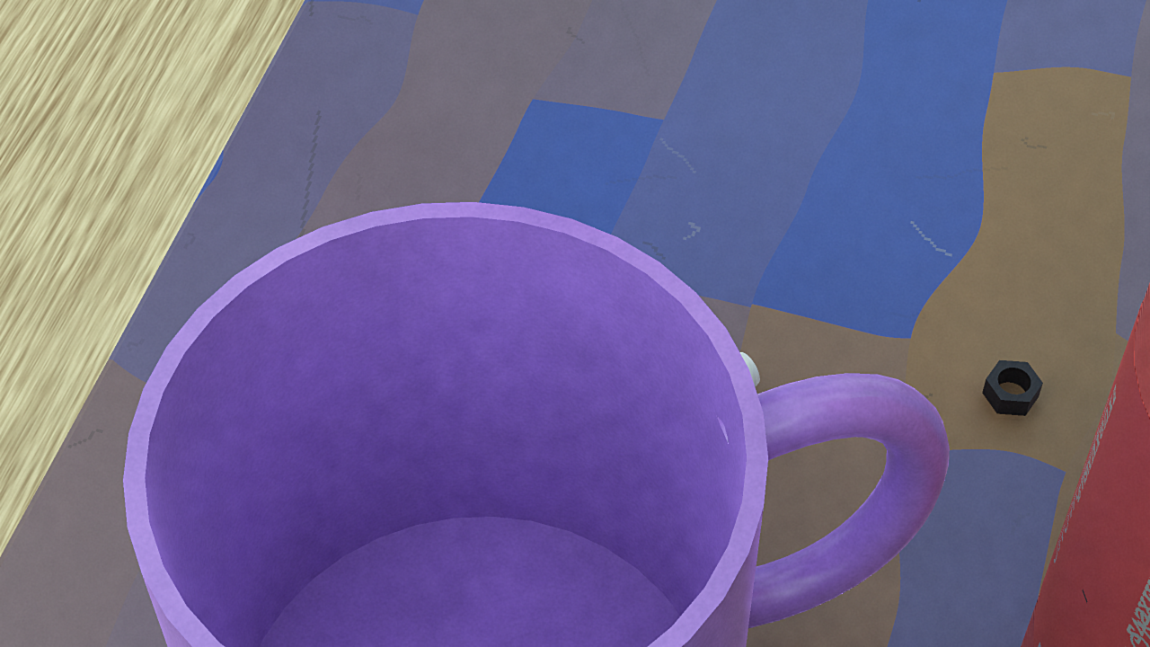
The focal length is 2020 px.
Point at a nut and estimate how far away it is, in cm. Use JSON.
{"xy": [1016, 376], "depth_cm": 39.9}
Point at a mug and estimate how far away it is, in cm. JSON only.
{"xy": [488, 449], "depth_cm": 36.0}
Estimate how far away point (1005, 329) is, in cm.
40.9
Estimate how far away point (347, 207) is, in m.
0.43
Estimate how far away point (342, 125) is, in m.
0.44
